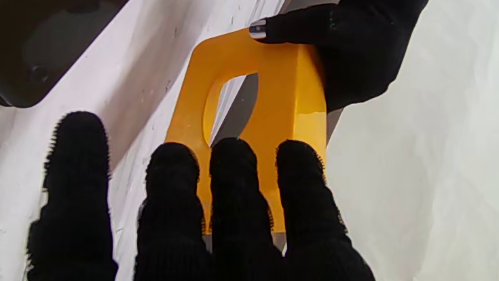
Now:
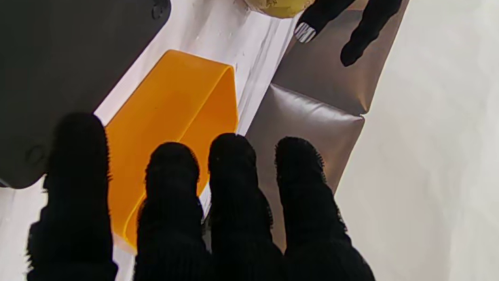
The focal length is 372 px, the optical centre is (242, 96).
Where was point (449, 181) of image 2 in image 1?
[434, 142]
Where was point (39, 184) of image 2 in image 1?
[38, 111]
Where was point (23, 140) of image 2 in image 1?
[26, 54]
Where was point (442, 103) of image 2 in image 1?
[432, 68]
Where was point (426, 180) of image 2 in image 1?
[412, 141]
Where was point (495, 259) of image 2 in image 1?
[474, 216]
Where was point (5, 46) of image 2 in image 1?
out of view
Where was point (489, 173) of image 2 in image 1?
[473, 136]
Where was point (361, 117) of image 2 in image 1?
hidden
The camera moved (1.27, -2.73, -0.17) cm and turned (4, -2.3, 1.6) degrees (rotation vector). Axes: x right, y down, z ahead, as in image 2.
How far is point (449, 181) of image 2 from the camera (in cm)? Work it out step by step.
Same point in image 1: (434, 142)
Lens distortion: small
Corrected for the turn = (434, 142) rotated by (-4, 2.3, -1.6) degrees = (457, 164)
Shift in y = 164 - 181 = -17 px
Pixels from centre = 164 - 96 = 68 px
Depth = (focal length * move down - pixels from centre * move ahead) / shift = (372 * (-2.73) - 68 * (-0.17)) / (-17) = (-1015.56 - (-11.56)) / (-17) = -1004 / (-17) = 59.1 cm
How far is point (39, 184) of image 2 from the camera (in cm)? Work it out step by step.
Same point in image 1: (38, 111)
Lens distortion: small
Corrected for the turn = (38, 111) rotated by (-4, 2.3, -1.6) degrees = (57, 142)
Shift in y = 142 - 184 = -42 px
Pixels from centre = 142 - 96 = 46 px
Depth = (focal length * move down - pixels from centre * move ahead) / shift = (372 * (-2.73) - 46 * (-0.17)) / (-42) = (-1015.56 - (-7.82)) / (-42) = -1007.74 / (-42) = 24.0 cm
